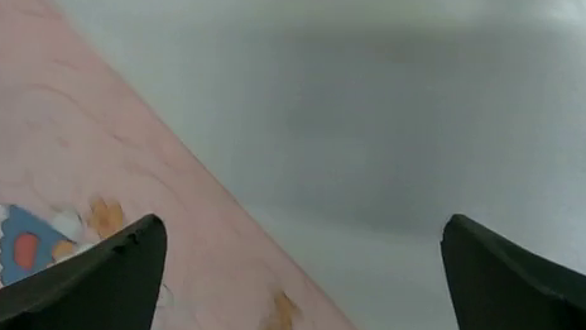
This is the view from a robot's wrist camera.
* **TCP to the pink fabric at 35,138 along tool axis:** 0.13 m
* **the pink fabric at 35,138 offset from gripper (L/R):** left by 0.17 m
